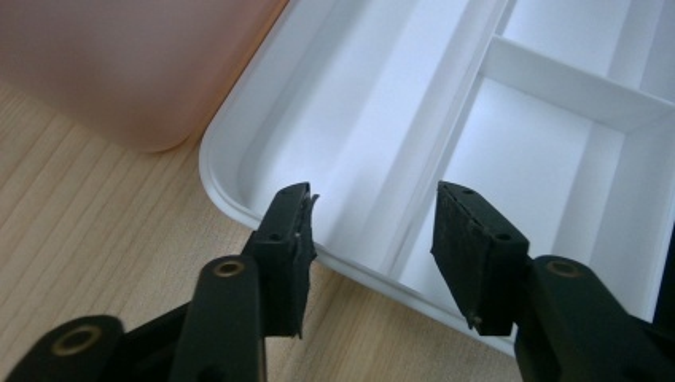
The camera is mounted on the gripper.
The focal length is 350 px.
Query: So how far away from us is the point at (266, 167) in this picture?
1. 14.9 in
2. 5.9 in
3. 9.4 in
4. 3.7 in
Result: 2
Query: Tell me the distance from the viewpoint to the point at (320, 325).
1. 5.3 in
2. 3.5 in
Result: 1
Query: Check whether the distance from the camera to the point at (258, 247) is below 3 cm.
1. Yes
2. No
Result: 2
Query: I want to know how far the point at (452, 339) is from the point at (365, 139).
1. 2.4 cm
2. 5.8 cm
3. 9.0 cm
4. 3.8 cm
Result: 3
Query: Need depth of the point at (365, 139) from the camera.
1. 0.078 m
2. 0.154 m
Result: 2
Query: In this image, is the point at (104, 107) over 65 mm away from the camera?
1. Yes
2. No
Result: 1
